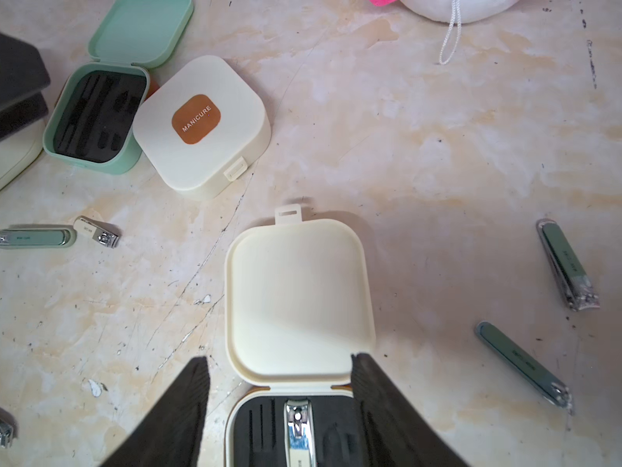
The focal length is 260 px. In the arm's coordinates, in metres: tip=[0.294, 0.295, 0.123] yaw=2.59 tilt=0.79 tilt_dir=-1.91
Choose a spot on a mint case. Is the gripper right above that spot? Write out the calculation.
Mint case: pixel (140, 30)
Going straight down, the gripper lands at: (306, 348)
Gap right in the picture: about -0.192 m
Gap up in the picture: about 0.331 m
Picture right, in the arm's axes = (cos(yaw), sin(yaw)) = (cos(2.59), sin(2.59)) = (-0.852, 0.524)
Picture up, in the arm's axes = (-sin(yaw), cos(yaw)) = (-0.524, -0.852)
Move = gap right * picture right + gap up * picture up = -0.192 * (-0.852, 0.524) + 0.331 * (-0.524, -0.852) = (-0.010, -0.383) m
Target = tip + move = (0.294, 0.295) + (-0.010, -0.383) = (0.284, -0.088) m
Distance to move = sqrt((-0.010)^2 + (-0.383)^2) = 0.383 m
Lined up (within 0.02 m)? 0.383 >= 0.02, so no
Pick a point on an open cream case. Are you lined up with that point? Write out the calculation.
Open cream case: pixel (299, 298)
Going straight down, the gripper lands at: (306, 348)
Gap right in the picture: about -0.003 m
Gap up in the picture: about 0.034 m
Picture right, in the arm's axes = (cos(yaw), sin(yaw)) = (cos(2.59), sin(2.59)) = (-0.852, 0.524)
Picture up, in the arm's axes = (-sin(yaw), cos(yaw)) = (-0.524, -0.852)
Move = gap right * picture right + gap up * picture up = -0.003 * (-0.852, 0.524) + 0.034 * (-0.524, -0.852) = (-0.015, -0.031) m
Target = tip + move = (0.294, 0.295) + (-0.015, -0.031) = (0.279, 0.264) m
Distance to move = sqrt((-0.015)^2 + (-0.031)^2) = 0.034 m
Lined up (within 0.02 m)? 0.034 >= 0.02, so no
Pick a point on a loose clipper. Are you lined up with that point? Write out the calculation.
Loose clipper: pixel (568, 264)
Going straight down, the gripper lands at: (306, 348)
Gap right in the picture: about 0.179 m
Gap up in the picture: about 0.054 m
Picture right, in the arm's axes = (cos(yaw), sin(yaw)) = (cos(2.59), sin(2.59)) = (-0.852, 0.524)
Picture up, in the arm's axes = (-sin(yaw), cos(yaw)) = (-0.524, -0.852)
Move = gap right * picture right + gap up * picture up = 0.179 * (-0.852, 0.524) + 0.054 * (-0.524, -0.852) = (-0.181, 0.048) m
Target = tip + move = (0.294, 0.295) + (-0.181, 0.048) = (0.113, 0.343) m
Distance to move = sqrt((-0.181)^2 + 0.048^2) = 0.187 m
Lined up (within 0.02 m)? 0.187 >= 0.02, so no
